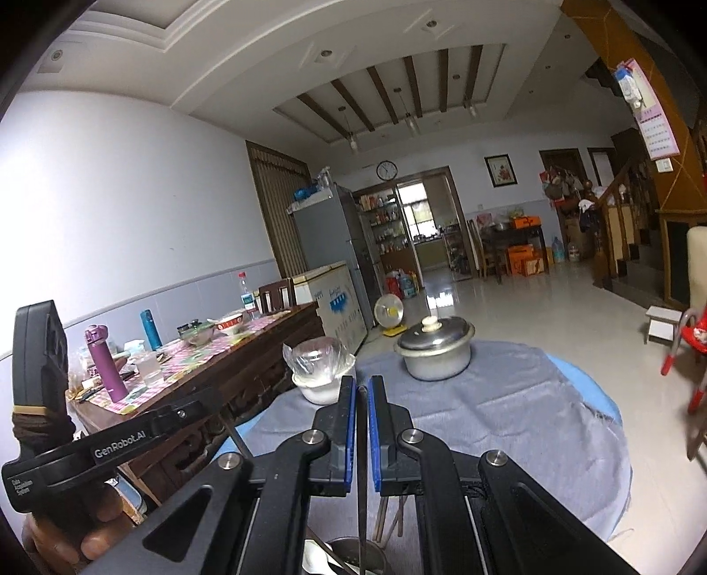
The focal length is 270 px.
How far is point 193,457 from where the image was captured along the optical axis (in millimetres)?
500

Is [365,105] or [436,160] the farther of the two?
[436,160]

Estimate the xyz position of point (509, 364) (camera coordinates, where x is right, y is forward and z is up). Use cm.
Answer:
(38.2, 60.3, -13.1)

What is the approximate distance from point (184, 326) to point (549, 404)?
1408 millimetres

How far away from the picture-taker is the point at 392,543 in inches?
10.36

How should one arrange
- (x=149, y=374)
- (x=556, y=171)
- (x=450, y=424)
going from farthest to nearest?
(x=556, y=171), (x=149, y=374), (x=450, y=424)

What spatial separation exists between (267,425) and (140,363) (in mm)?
382

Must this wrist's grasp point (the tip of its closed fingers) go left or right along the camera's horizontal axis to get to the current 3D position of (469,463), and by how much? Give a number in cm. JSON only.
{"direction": "right", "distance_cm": 3.4}

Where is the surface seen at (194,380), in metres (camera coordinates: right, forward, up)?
(-0.396, 0.558, -0.164)

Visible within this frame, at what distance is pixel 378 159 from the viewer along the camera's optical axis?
4332 millimetres

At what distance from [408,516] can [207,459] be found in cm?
50.3

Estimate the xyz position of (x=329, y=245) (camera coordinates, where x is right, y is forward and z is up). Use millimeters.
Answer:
(-338, 3148, 793)

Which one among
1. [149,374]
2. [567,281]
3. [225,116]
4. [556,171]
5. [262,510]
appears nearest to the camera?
[262,510]

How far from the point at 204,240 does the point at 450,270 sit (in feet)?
14.27

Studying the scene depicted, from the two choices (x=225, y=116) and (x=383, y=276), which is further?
(x=383, y=276)

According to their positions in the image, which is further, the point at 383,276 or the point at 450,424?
the point at 383,276

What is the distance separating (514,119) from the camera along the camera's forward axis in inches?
132.74

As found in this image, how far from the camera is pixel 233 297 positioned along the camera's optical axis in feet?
6.75

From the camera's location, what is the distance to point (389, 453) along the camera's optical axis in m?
0.08

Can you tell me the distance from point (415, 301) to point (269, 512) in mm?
4070

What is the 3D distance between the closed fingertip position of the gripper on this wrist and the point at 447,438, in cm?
40.1

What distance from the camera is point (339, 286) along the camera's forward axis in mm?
2551

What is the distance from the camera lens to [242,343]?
76.1cm

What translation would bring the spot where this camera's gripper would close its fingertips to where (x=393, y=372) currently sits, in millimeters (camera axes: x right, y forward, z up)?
(100, 649, -139)

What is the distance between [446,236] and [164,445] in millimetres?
5100

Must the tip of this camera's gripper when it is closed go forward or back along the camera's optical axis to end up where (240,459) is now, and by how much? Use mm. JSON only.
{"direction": "back", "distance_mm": 62}

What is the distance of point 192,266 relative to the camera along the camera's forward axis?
1690mm
